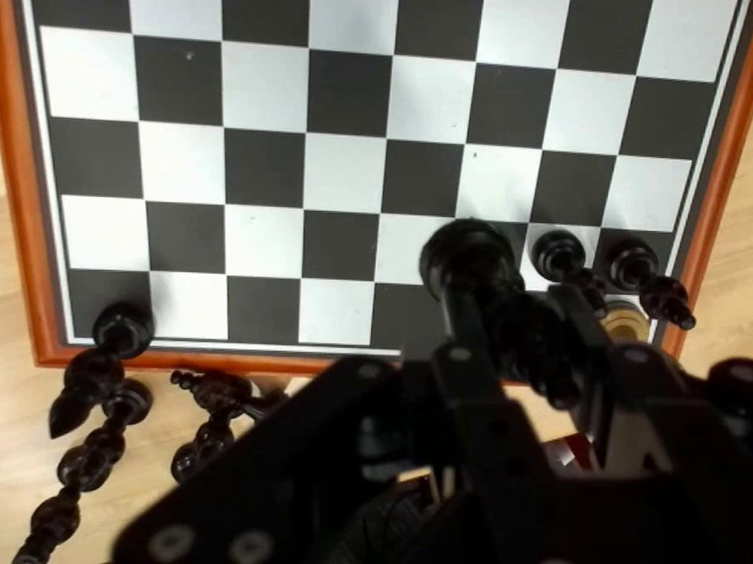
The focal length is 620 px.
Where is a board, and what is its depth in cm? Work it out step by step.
Position in the image: (341, 175)
Edge pixels: (30, 162), (718, 162)
Apparent size = 718 − 30 = 688 px
Actual size ≈ 34.6 cm
Depth = focal length × actual size / apparent size = 620 × 34.6 / 688 = 31.2 cm
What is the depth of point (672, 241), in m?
0.34
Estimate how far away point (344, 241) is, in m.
0.33
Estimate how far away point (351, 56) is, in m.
0.29
